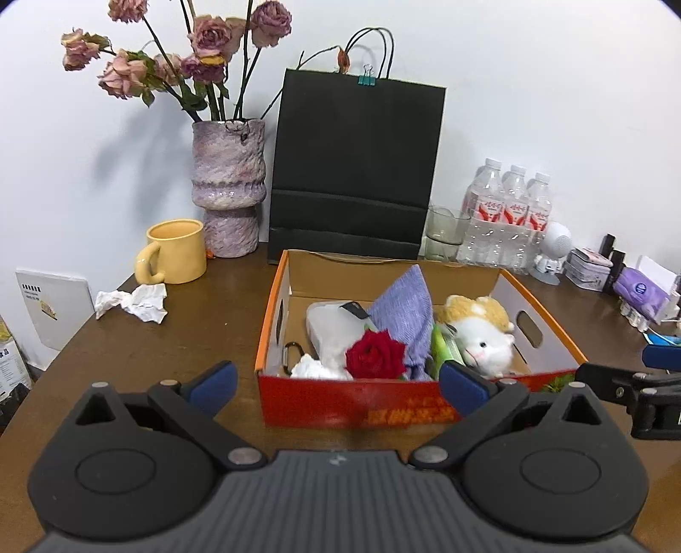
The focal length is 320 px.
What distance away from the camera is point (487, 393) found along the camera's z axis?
3.87 inches

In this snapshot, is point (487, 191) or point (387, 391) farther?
point (487, 191)

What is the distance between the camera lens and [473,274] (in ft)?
1.470

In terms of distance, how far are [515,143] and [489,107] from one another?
0.093m

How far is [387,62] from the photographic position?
0.472 meters

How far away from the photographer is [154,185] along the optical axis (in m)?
0.581

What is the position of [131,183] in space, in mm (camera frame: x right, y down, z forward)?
(-462, -229, 575)

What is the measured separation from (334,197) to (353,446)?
1.215 feet

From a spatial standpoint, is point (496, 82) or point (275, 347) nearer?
point (275, 347)

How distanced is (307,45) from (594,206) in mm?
745

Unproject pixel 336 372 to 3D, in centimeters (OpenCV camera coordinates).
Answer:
(-0.2, 8.1, 28.8)

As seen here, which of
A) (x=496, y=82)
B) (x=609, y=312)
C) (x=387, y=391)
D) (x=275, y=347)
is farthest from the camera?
(x=609, y=312)

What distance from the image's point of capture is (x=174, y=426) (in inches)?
2.75

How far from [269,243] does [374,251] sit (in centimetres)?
17.7

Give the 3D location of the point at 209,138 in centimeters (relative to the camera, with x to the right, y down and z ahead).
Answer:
(-20.0, -22.9, 42.8)

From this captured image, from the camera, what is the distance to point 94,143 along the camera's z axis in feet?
1.711

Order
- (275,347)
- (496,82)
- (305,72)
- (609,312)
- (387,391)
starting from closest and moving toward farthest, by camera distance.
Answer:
(387,391) → (275,347) → (305,72) → (496,82) → (609,312)

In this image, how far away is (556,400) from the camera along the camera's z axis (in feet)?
0.241

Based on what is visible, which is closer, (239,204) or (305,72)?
(305,72)

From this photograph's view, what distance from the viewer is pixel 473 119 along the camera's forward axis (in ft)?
1.699

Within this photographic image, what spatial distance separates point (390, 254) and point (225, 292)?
0.898 feet

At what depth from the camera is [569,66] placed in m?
0.426

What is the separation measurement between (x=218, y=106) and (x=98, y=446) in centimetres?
48.9
